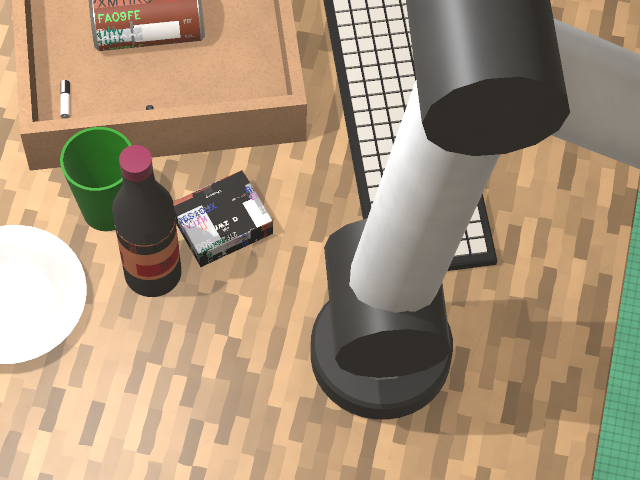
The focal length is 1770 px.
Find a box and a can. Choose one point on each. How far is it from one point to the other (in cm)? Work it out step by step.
Box: pixel (222, 218), depth ≈ 184.4 cm
Can: pixel (145, 23), depth ≈ 192.3 cm
Difference across the image ≈ 23.1 cm
Depth difference = 192.3 - 184.4 = 7.9 cm
Straight-line distance = √(difference across the image² + depth difference²) = √(23.1² + 7.9²) = 24.4 cm
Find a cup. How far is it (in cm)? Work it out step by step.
Pixel: (94, 170)
Edge pixels: (83, 216), (100, 127)
Span in the image = √((100 - 83)² + (216 - 127)²) = 91 px
Actual span ≈ 9.8 cm
Distance from the camera = focal length × actual span / span in the image = 1770 × 9.8 / 91 = 190.6 cm
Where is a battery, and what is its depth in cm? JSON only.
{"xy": [64, 99], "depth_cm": 192.8}
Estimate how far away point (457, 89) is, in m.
1.259
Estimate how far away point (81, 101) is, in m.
1.940
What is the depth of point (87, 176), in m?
1.857
